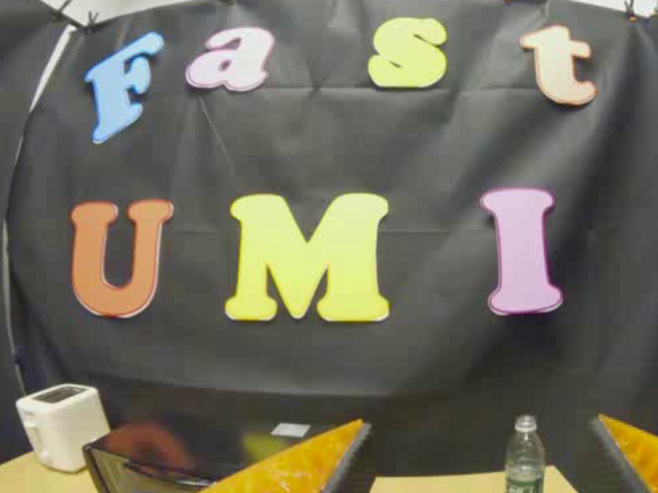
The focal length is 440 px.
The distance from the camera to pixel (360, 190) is 940 millimetres.
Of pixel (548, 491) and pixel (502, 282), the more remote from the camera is pixel (502, 282).
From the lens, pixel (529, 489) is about 490 millimetres away.
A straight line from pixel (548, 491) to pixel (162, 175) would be 1109 millimetres long.
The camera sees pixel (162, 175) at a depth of 961 millimetres.
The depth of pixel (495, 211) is 861 millimetres.
